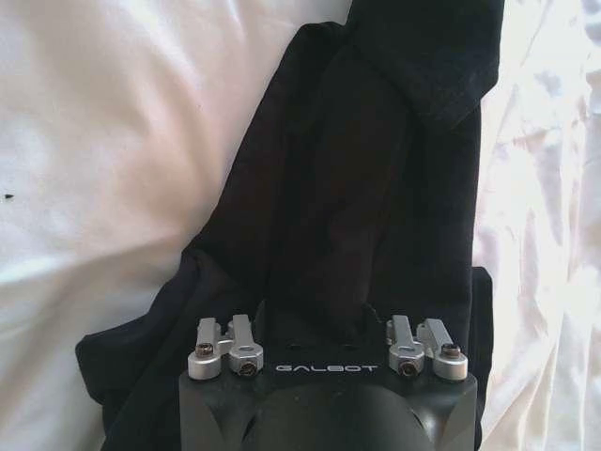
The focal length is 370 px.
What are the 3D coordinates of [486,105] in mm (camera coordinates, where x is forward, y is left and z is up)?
(275, -143, 93)

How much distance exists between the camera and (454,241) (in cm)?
21.9

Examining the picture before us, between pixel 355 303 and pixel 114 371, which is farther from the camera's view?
pixel 355 303

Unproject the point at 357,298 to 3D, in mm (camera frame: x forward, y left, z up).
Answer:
(191, -32, -36)

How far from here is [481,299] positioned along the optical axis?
0.803 feet

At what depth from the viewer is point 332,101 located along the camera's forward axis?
0.669 feet

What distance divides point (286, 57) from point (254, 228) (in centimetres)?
9.8

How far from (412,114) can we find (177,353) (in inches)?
7.03

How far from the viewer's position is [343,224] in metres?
0.197

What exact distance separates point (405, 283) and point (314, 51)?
14.5 cm

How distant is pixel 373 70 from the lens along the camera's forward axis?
0.205 m

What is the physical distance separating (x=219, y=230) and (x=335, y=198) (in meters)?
0.064

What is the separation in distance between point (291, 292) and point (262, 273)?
2.0 cm

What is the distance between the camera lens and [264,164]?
0.637 ft

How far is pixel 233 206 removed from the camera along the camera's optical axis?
0.191m

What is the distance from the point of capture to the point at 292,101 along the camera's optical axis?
20.3 cm

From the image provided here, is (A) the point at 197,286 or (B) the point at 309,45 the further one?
(B) the point at 309,45

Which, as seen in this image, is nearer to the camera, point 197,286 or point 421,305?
point 197,286

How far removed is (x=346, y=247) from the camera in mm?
194

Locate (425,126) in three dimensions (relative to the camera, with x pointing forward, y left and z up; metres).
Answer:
(0.215, -0.076, 0.060)

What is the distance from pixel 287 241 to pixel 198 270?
0.160 ft
